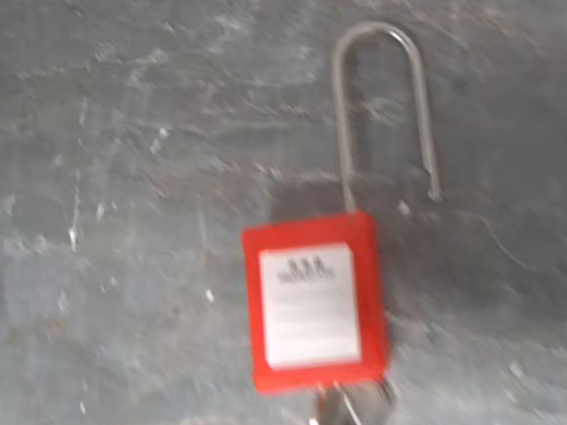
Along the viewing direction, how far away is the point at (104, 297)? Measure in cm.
~20.3 cm
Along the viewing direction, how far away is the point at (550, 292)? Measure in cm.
~15.5 cm
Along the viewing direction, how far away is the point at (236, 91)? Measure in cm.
~19.2 cm
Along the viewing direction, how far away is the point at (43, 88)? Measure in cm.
~21.6 cm
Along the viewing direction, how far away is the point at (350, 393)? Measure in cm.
~17.4 cm
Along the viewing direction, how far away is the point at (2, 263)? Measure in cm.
~21.6 cm
